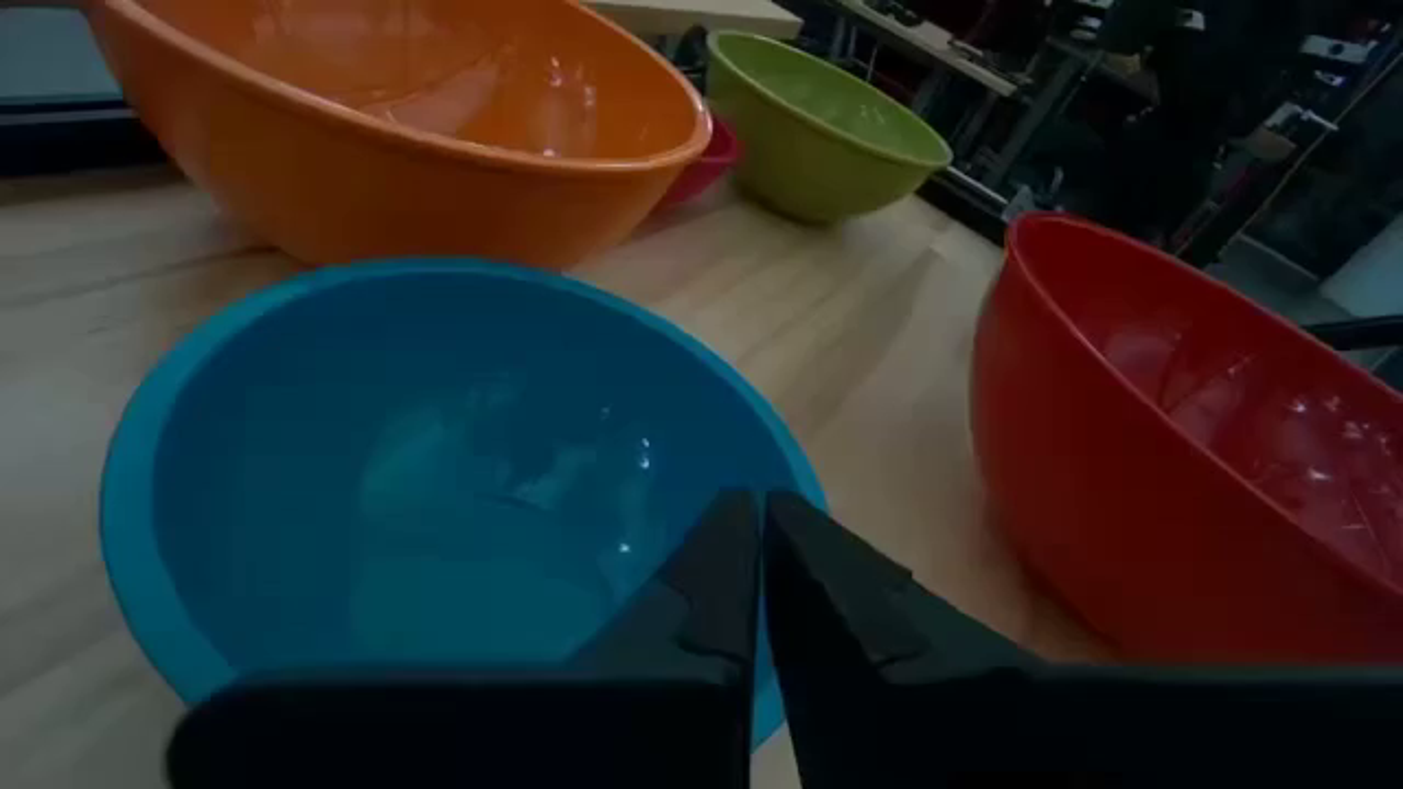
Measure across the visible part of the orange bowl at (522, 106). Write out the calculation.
True size ≈ 17.8 cm
Opposite edges: (154, 133), (709, 133)
Size in pixels = 709 − 154 = 555 px
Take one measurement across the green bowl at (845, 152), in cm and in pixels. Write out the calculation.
True size ≈ 15.0 cm
Opposite edges: (709, 90), (911, 191)
Size in pixels = √((911 − 709)² + (191 − 90)²) = 226 px
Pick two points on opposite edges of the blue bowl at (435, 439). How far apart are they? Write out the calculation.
True size ≈ 14.9 cm
Opposite edges: (102, 503), (782, 425)
Size in pixels = √((782 − 102)² + (503 − 425)²) = 684 px
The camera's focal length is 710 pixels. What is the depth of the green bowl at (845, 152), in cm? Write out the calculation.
Depth = focal length × true size / size in pixels = 710 × 15.0 / 226 = 47.1 cm
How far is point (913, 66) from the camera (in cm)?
301.8
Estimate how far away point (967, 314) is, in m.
0.506
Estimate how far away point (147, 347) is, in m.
0.215
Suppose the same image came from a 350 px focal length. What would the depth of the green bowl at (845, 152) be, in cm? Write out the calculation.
Depth = focal length × true size / size in pixels = 350 × 15.0 / 226 = 23.2 cm
